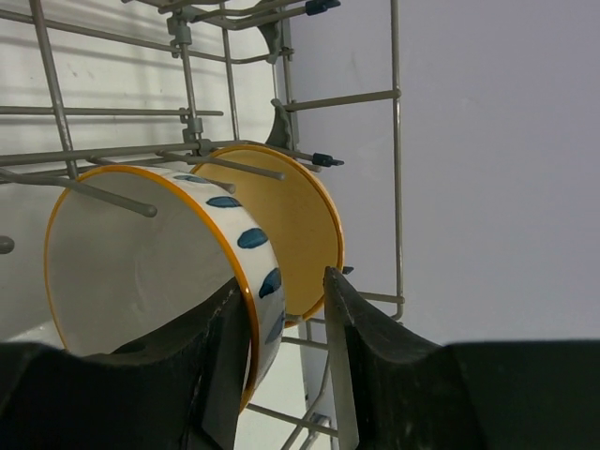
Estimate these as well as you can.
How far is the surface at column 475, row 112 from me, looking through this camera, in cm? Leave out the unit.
37.8

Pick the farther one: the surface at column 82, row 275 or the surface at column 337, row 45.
surface at column 337, row 45

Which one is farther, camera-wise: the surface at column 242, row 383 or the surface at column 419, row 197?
surface at column 419, row 197

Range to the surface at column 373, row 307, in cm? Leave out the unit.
10.0

